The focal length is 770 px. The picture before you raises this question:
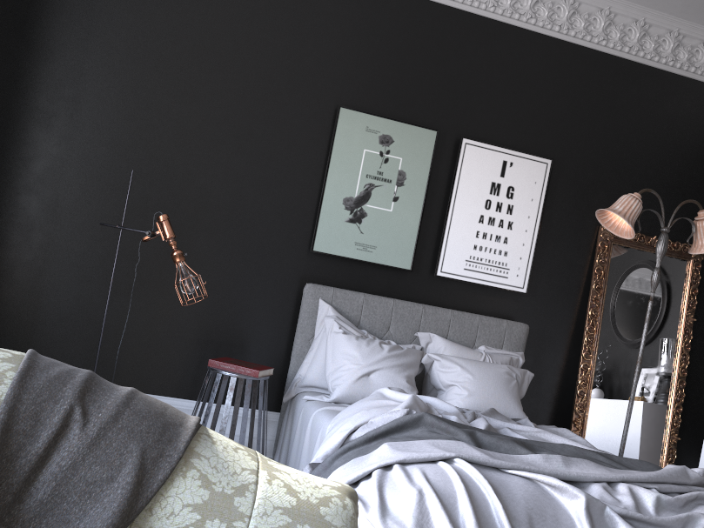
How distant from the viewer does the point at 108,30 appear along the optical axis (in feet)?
17.0

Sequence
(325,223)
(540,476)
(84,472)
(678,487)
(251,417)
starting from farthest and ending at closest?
(325,223)
(251,417)
(678,487)
(540,476)
(84,472)

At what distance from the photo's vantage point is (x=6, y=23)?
502 cm

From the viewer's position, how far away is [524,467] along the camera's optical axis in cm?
342

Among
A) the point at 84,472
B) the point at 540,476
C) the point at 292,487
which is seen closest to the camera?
the point at 84,472

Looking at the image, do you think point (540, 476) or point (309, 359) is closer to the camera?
point (540, 476)

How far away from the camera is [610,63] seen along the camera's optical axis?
620cm

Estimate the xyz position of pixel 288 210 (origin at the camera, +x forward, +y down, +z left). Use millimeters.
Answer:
(5554, -387, 457)

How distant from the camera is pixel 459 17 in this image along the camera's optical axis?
5851 mm

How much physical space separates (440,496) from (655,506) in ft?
3.45

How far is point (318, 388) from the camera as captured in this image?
523 cm

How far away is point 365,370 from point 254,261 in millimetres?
1187

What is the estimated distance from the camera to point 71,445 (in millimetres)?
1337

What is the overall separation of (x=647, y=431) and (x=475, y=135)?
276 cm

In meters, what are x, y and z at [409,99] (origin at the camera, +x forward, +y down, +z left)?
(5.77, -1.22, -0.43)

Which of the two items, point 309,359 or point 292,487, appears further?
point 309,359

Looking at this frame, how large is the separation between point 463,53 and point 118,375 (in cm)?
345

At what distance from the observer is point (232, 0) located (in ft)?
17.7

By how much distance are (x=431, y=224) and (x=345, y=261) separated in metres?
0.73

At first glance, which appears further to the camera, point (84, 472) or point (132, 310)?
point (132, 310)

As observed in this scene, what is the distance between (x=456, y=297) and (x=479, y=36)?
6.49 feet

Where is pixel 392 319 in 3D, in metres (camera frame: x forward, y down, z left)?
(5.61, 0.41, -0.30)

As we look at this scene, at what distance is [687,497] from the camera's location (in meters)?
3.49
